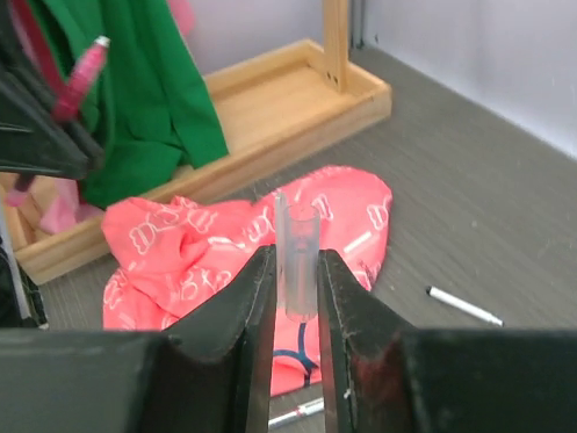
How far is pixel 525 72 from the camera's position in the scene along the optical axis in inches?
26.41

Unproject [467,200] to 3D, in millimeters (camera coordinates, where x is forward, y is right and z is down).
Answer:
(598, 238, -22)

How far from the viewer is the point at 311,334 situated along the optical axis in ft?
1.456

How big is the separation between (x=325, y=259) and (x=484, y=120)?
68.5 centimetres

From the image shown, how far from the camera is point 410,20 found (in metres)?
0.828

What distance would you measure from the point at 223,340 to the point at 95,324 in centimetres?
49.2

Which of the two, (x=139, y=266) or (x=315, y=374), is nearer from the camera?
(x=315, y=374)

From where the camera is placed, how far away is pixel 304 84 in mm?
819

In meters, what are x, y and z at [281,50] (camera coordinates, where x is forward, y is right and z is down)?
(0.823, -0.012, -0.303)

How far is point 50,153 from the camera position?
0.256m

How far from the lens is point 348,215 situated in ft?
1.780

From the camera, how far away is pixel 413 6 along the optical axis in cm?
80.5

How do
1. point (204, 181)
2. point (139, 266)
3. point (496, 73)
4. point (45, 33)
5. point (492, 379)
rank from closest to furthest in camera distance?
1. point (492, 379)
2. point (45, 33)
3. point (139, 266)
4. point (204, 181)
5. point (496, 73)

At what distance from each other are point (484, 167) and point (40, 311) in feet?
1.988

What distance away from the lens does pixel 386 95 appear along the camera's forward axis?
0.709 m

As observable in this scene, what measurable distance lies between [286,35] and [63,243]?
0.573m

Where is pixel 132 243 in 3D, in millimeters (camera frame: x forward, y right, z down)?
(491, -165, 28)

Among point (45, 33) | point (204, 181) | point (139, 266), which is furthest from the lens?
point (204, 181)

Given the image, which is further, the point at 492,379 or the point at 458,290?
the point at 458,290

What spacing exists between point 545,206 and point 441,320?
0.233m

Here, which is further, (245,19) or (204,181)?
(245,19)

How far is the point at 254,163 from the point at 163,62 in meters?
0.180

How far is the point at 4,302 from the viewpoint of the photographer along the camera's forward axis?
517 millimetres
